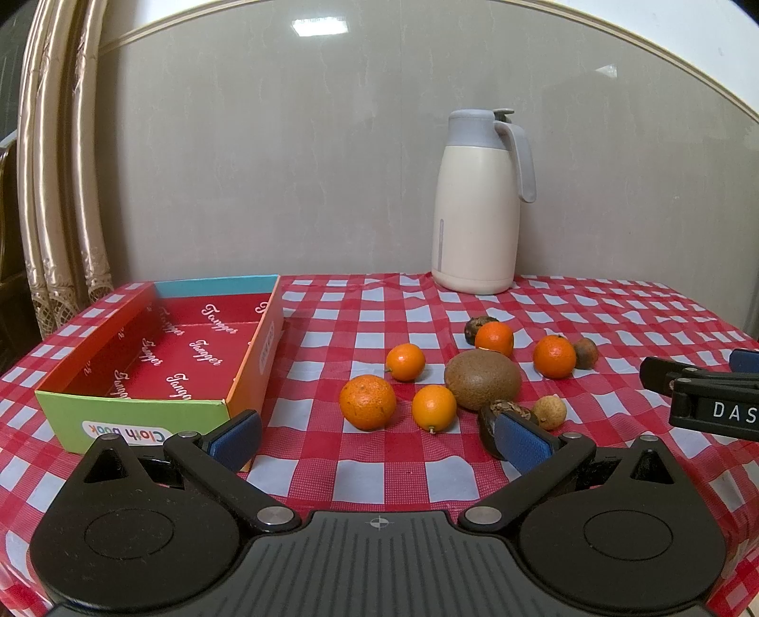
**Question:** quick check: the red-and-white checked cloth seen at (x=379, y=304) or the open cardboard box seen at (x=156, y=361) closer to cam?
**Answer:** The open cardboard box

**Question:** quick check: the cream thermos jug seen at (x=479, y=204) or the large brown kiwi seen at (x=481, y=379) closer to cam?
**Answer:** The large brown kiwi

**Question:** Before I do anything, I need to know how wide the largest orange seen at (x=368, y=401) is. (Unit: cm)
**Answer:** 4.0 cm

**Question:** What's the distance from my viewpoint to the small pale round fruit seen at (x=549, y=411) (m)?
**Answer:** 0.230 m

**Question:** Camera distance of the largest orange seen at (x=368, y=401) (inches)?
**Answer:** 9.2 in

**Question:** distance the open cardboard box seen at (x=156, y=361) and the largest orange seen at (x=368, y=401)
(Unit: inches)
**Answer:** 9.3 in

